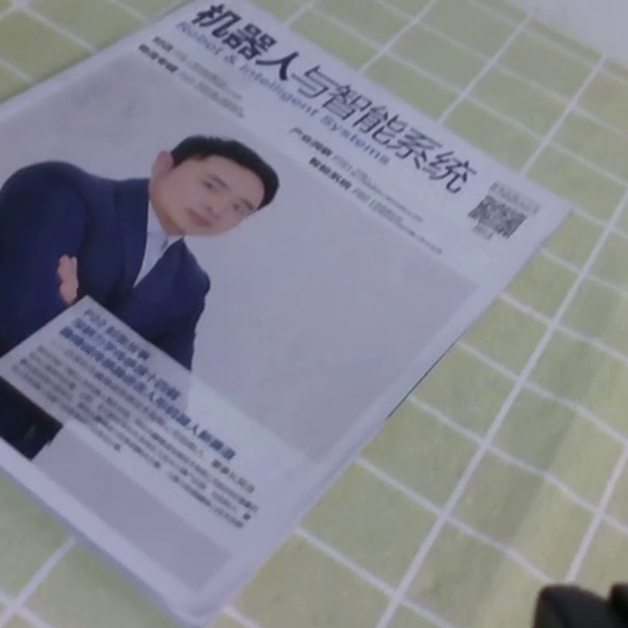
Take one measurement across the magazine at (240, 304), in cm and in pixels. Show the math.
Real size ≈ 21.3 cm
Opposite edges: (0, 104), (382, 422)
Size in the image = √((382 - 0)² + (422 - 104)²) = 497 px
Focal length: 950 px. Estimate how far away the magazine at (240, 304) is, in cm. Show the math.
Depth = focal length · real size / size in the image = 950 · 21.3 / 497 = 40.7 cm
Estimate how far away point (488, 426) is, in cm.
37.3
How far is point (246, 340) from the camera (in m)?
0.370
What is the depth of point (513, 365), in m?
0.395
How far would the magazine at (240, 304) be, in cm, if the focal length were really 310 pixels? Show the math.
Depth = focal length · real size / size in the image = 310 · 21.3 / 497 = 13.3 cm
